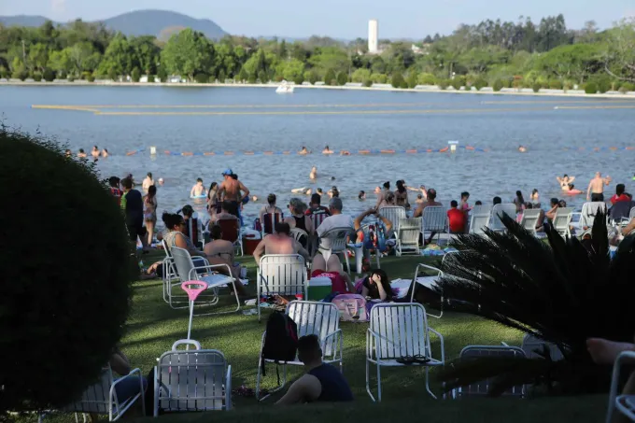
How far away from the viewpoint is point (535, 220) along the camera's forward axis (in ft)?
46.3

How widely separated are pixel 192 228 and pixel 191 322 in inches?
192

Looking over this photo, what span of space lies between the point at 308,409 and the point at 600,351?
1854 millimetres

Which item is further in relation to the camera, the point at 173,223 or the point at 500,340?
the point at 173,223

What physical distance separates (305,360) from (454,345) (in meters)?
2.92

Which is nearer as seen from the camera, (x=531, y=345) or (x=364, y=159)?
(x=531, y=345)

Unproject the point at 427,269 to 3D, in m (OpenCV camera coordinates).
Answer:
(1.57, 0.83, 11.51)

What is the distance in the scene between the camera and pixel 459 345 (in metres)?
8.13

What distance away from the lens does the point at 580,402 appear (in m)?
4.70

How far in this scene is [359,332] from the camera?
854cm

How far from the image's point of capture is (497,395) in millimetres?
4980

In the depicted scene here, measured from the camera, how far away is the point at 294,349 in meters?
6.70

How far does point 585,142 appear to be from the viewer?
1972 inches

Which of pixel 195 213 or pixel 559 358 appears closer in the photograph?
pixel 559 358

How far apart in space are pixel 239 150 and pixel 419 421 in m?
40.6

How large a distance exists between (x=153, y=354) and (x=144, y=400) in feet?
6.98

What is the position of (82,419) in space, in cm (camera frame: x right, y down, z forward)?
(-181, 160, 619)

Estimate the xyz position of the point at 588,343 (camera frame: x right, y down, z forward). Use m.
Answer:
(1.30, 0.63, 3.86)

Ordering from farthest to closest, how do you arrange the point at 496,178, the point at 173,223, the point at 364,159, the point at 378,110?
1. the point at 378,110
2. the point at 364,159
3. the point at 496,178
4. the point at 173,223

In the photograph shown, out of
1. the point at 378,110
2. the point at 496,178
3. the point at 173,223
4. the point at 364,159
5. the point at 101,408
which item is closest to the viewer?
the point at 101,408

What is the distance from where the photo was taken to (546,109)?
76750 millimetres

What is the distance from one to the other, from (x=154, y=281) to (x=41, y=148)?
22.5ft

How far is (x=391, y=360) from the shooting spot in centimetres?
668
